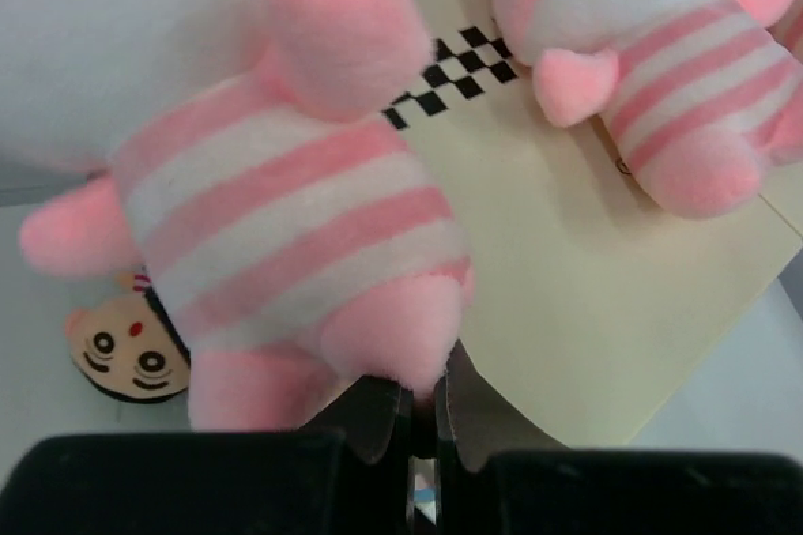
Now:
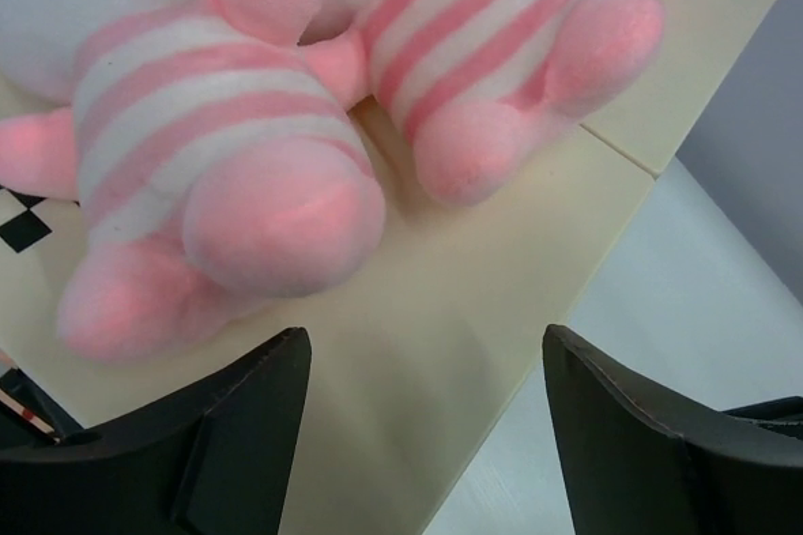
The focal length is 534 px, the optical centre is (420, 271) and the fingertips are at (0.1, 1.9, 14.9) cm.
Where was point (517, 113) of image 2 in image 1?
[752, 149]
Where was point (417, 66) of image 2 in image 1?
[679, 90]
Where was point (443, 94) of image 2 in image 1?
[701, 118]
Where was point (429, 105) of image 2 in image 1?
[686, 124]
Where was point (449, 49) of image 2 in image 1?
[706, 84]
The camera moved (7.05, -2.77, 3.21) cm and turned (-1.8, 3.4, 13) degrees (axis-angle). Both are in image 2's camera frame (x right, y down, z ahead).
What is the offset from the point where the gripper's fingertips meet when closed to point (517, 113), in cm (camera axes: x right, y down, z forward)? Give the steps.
Same point in image 1: (752, 149)
Lens distortion: small
With the camera's turn undone = (752, 149) rotated by (1.8, -3.4, -13) degrees = (676, 69)
Parallax in x = 676 - 517 = 159 px
Pixels from centre = 676 - 420 = 256 px
Depth = (focal length * move right - pixels from centre * move ahead) / parallax = (534 * 7.05 - 256 * 3.21) / 159 = (3764.7 - 821.76) / 159 = 2942.94 / 159 = 18.5 cm
Right of the camera = (x - centre x) * depth / focal length = (517 - 420) * 18.5 / 534 = 3.4 cm
Down from the camera = (y - centre y) * depth / focal length = (113 - 271) * 18.5 / 534 = -5.5 cm
Offset = (right, down, depth) - fingertips = (3.4, -5.5, 18.5) - (0.1, 1.9, 14.9) = (3.3, -7.4, 3.6) cm
Between the fingers? no
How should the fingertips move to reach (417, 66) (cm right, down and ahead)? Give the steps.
Same point in image 1: (679, 90)
Lens distortion: small
With the camera's turn undone = (679, 90) rotated by (1.8, -3.4, -13) degrees = (596, 26)
Parallax in x = 596 - 417 = 179 px
Pixels from centre = 596 - 420 = 176 px
Depth = (focal length * move right - pixels from centre * move ahead) / parallax = (534 * 7.05 - 176 * 3.21) / 179 = (3764.7 - 564.96) / 179 = 3199.74 / 179 = 17.9 cm
Right of the camera = (x - centre x) * depth / focal length = (417 - 420) * 17.9 / 534 = -0.1 cm
Down from the camera = (y - centre y) * depth / focal length = (66 - 271) * 17.9 / 534 = -6.9 cm
Offset = (right, down, depth) - fingertips = (-0.1, -6.9, 17.9) - (0.1, 1.9, 14.9) = (-0.2, -8.8, 3.0) cm
Between the fingers? no
